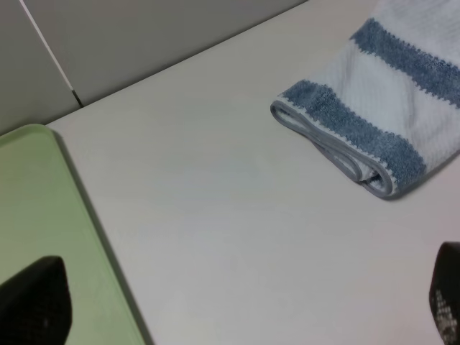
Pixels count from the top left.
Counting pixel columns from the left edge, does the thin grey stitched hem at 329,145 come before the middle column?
No.
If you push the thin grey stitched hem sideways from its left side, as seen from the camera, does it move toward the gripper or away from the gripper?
Away from the gripper.
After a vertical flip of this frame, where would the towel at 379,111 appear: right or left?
Right.
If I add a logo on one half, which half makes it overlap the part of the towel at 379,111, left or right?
Right.
